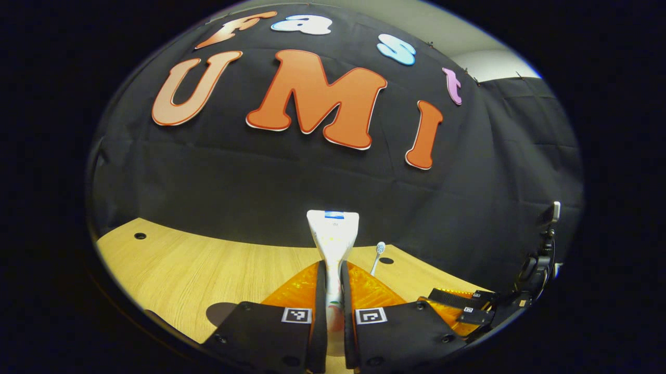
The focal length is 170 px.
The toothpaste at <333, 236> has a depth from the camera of 13.6 cm.
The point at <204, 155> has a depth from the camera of 33.6 cm.
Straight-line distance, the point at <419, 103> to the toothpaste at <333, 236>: 66.5 cm.
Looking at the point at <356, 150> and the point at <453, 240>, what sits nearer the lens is the point at <356, 150>.
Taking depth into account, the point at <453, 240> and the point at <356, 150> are 61.0 cm apart.
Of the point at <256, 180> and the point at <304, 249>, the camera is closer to the point at <256, 180>.
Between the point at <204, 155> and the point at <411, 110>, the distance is 70.2 cm.
